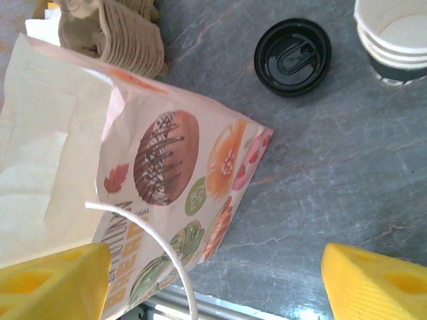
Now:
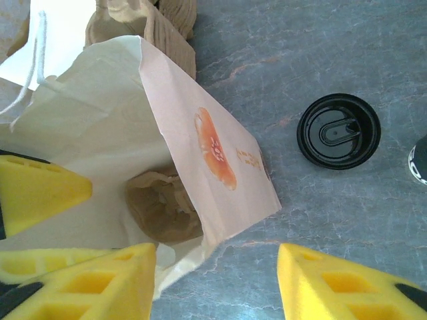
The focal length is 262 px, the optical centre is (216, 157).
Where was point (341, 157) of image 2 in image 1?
[304, 80]
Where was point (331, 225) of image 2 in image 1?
[312, 150]
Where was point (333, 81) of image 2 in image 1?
[287, 14]
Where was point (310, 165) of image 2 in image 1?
[282, 99]
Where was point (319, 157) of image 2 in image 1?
[282, 88]
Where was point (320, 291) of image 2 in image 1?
on the gripper
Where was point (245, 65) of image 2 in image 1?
[207, 27]
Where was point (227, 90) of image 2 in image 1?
[197, 54]
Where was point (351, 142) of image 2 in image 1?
[310, 64]
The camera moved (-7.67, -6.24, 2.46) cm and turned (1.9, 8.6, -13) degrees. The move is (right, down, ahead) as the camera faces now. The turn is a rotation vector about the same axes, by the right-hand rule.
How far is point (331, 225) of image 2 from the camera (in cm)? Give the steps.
Match in image 1: (312, 150)
Lens distortion: small
Corrected for the turn = (312, 150) rotated by (-1.9, -8.6, 13) degrees = (268, 175)
Parallax in x = 268 − 331 = -63 px
Pixels from centre = 268 − 216 = 52 px
Depth = (focal length × move right − pixels from centre × move ahead) ÷ parallax = (262 × (-7.67) − 52 × 2.46) ÷ (-63) = (-2009.54 − 127.92) ÷ (-63) = -2137.46 ÷ (-63) = 33.9 cm
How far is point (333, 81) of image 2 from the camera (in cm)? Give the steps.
Match in image 1: (287, 14)
Lens distortion: small
Corrected for the turn = (287, 14) rotated by (-1.9, -8.6, 13) degrees = (273, 44)
Parallax in x = 273 − 333 = -60 px
Pixels from centre = 273 − 216 = 57 px
Depth = (focal length × move right − pixels from centre × move ahead) ÷ parallax = (262 × (-7.67) − 57 × 2.46) ÷ (-60) = (-2009.54 − 140.22) ÷ (-60) = -2149.76 ÷ (-60) = 35.8 cm
